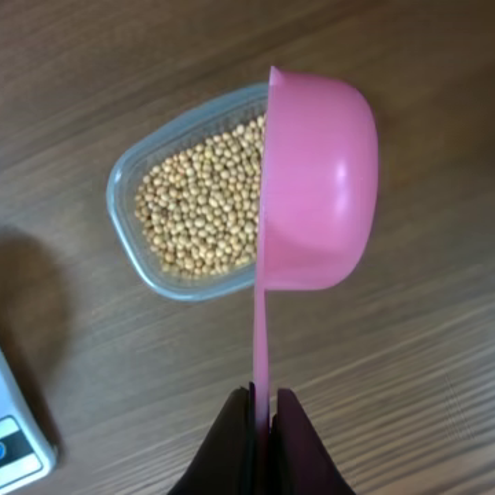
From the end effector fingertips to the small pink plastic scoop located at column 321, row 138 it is 68 millimeters.
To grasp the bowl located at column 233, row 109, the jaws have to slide left.
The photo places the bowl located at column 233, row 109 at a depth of 301 millimeters.
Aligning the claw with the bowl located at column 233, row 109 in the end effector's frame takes 22 millimeters to the left and 31 millimeters up.
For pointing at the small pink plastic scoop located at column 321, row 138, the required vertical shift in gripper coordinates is up.
